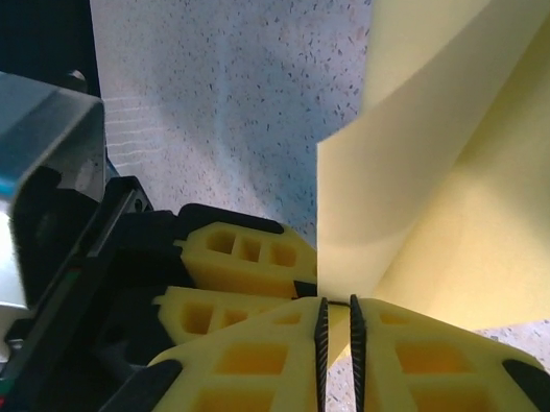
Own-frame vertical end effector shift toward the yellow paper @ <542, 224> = Up.
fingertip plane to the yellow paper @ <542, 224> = 0.02 metres.
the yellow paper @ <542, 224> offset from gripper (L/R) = Right: 0.05 metres.
